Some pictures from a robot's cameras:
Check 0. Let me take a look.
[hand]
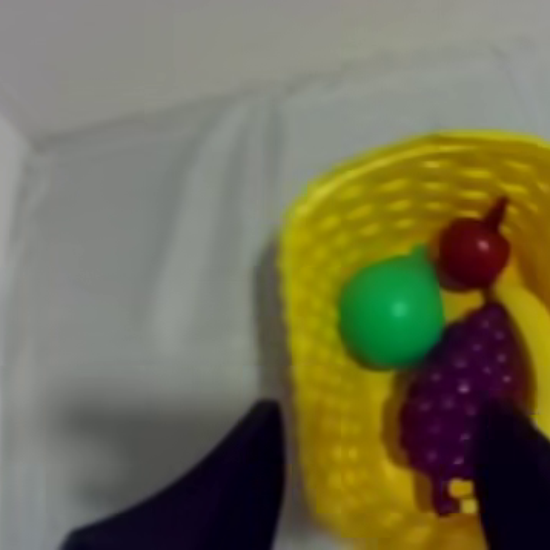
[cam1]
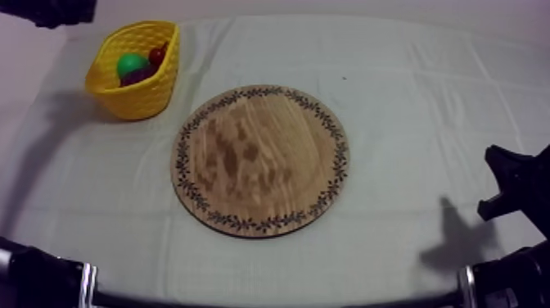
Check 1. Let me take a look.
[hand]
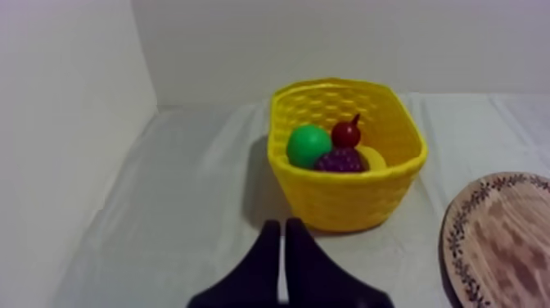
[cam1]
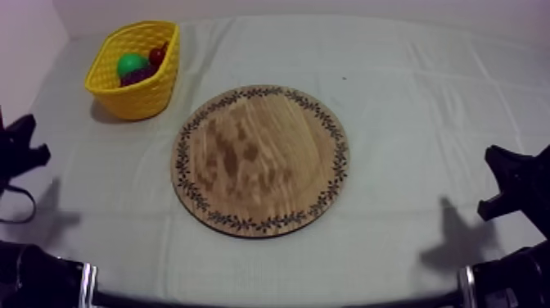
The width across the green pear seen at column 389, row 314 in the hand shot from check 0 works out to 6.9 centimeters.
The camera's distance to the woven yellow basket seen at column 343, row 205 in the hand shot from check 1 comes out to 33.5 centimeters.
